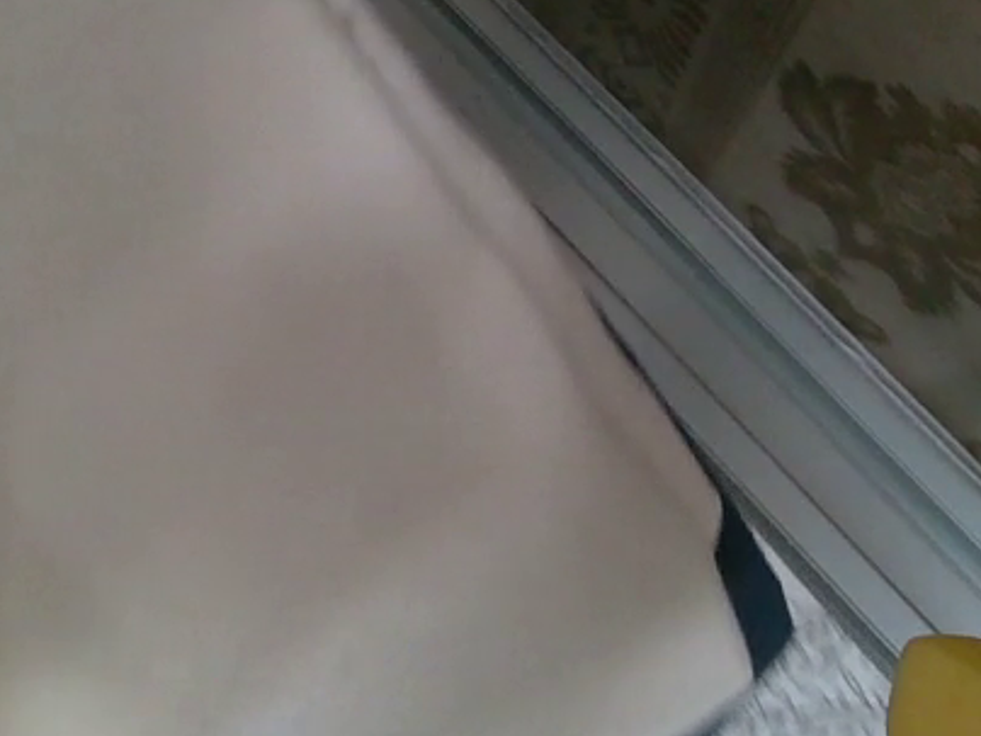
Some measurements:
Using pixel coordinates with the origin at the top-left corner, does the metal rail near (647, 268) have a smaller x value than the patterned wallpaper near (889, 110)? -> Yes
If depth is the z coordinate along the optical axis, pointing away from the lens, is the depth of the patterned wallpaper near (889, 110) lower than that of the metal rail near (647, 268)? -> Yes
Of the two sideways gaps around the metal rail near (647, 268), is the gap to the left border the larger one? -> Yes
